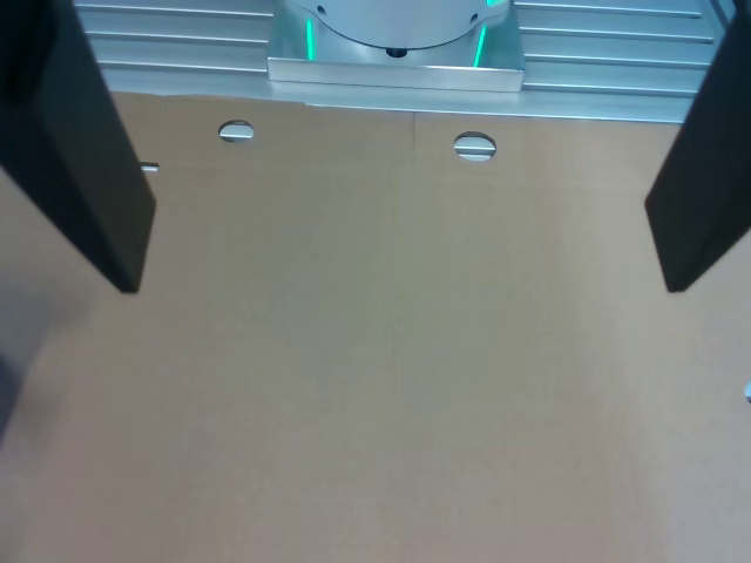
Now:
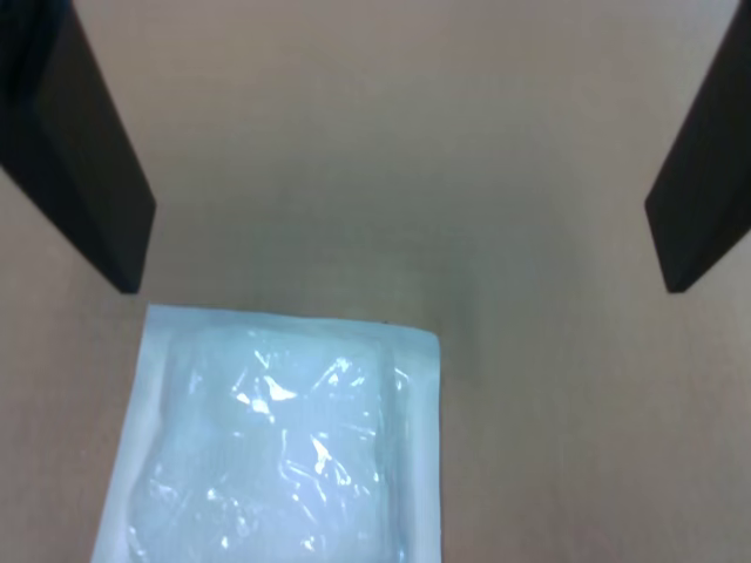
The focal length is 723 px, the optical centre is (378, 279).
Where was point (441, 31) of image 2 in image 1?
[448, 460]
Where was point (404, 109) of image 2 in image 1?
[423, 532]
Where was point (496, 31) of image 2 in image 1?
[485, 457]
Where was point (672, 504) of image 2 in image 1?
out of view
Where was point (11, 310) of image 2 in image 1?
out of view
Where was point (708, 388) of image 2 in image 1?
out of view
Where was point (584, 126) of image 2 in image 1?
[546, 538]
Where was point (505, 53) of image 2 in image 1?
[491, 476]
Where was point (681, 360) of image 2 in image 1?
out of view
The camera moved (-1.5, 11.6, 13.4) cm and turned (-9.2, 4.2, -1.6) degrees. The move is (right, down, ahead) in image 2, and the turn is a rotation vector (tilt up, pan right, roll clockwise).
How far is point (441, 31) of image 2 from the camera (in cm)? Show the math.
In image 1: (448, 460)
Lens distortion: small
Without the rotation = (448, 460) rotated by (9.2, -4.2, 1.6) degrees = (390, 341)
Disparity in y = 341 - 31 = 310 px
Pixels from centre = 341 - 279 = 62 px
Depth = (focal length * move down - pixels from centre * move ahead) / disparity = (723 * 11.6 - 62 * 13.4) / 310 = (8386.8 - 830.8) / 310 = 7556 / 310 = 24.4 cm
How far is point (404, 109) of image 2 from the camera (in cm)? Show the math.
In image 1: (423, 532)
Lens distortion: small
Without the rotation = (423, 532) rotated by (9.2, -4.2, 1.6) degrees = (364, 408)
Disparity in y = 408 - 109 = 299 px
Pixels from centre = 408 - 279 = 129 px
Depth = (focal length * move down - pixels from centre * move ahead) / disparity = (723 * 11.6 - 129 * 13.4) / 299 = (8386.8 - 1728.6) / 299 = 6658.2 / 299 = 22.3 cm
